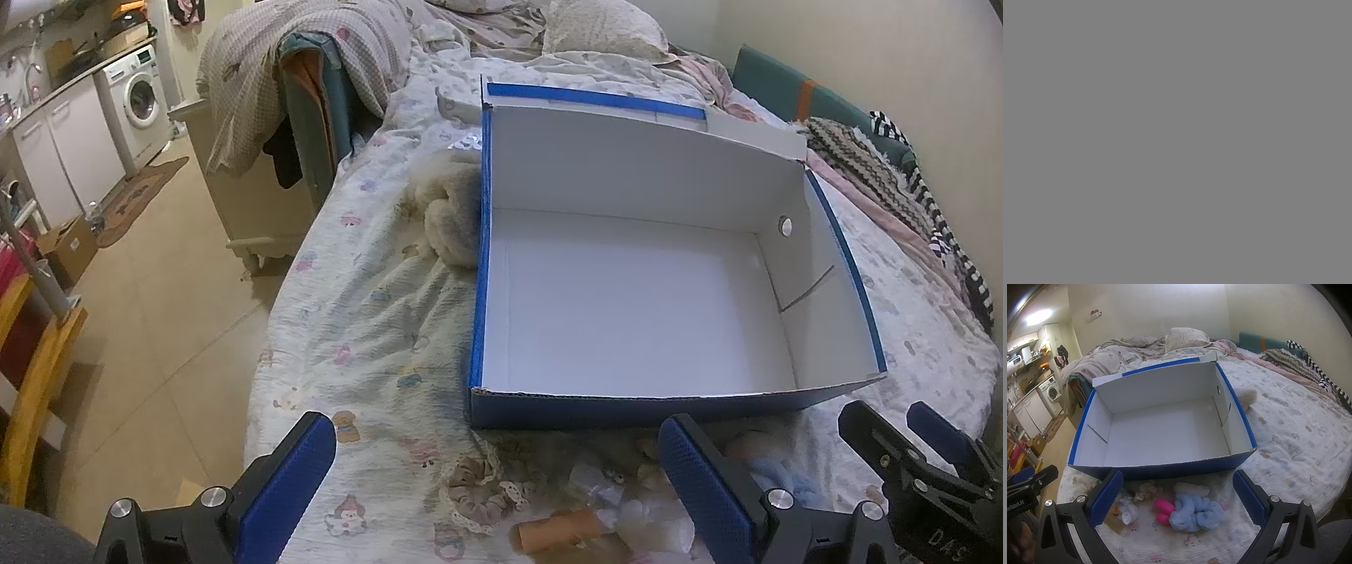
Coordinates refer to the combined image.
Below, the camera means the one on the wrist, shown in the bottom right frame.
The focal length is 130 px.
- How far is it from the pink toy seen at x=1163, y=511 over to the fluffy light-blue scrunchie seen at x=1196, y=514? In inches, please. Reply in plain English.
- About 2.2 inches, straight-line.
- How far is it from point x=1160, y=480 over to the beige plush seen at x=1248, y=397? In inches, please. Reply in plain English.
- About 12.5 inches, straight-line.
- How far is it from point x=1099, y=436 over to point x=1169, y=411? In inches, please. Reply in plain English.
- About 8.3 inches, straight-line.
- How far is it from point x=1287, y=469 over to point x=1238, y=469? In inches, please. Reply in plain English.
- About 5.1 inches, straight-line.
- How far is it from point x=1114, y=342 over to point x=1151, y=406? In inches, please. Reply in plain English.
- About 57.7 inches, straight-line.
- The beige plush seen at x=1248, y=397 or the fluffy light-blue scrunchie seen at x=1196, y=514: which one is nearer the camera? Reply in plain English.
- It looks like the fluffy light-blue scrunchie is nearer.
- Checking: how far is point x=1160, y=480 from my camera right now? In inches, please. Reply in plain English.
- Roughly 10.5 inches from the viewpoint.
